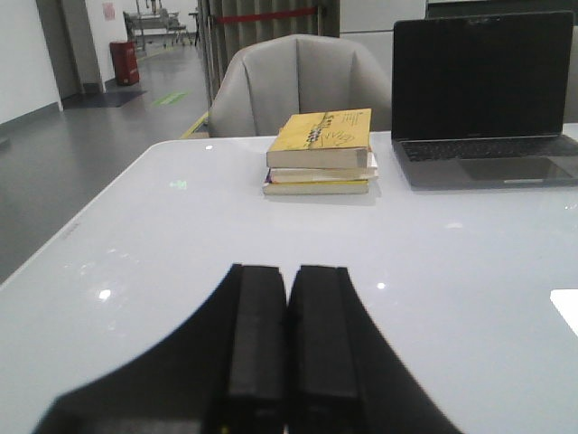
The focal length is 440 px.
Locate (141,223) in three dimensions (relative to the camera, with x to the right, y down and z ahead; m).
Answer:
(-0.196, 0.035, 0.589)

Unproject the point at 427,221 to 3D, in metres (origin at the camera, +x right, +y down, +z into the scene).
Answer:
(0.170, 0.031, 0.548)

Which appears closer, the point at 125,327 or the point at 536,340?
the point at 536,340

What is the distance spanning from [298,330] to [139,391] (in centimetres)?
3.2

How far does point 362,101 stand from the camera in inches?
42.05

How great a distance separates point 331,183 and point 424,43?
327mm

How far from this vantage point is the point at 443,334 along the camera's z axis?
37.2 cm

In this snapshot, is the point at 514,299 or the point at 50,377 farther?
the point at 514,299

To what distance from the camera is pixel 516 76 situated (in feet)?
2.537

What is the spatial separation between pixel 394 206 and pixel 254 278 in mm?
503

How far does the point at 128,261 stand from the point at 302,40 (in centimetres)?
82.0

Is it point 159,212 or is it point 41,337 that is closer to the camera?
point 41,337

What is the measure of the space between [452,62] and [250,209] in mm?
449

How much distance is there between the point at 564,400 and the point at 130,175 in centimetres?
66.3

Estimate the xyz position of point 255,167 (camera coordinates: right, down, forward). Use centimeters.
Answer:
(-5.9, -5.0, 75.3)

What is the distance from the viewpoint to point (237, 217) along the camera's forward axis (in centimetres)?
59.1

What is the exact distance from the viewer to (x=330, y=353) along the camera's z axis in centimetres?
8.0

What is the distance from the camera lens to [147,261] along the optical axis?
19.82 inches

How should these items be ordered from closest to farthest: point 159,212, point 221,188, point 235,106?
point 159,212
point 221,188
point 235,106

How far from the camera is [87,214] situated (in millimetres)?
624

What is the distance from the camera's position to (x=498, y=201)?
1.924 feet

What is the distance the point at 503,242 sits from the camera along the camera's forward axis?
0.495m

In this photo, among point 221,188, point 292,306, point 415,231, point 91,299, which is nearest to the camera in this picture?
point 292,306
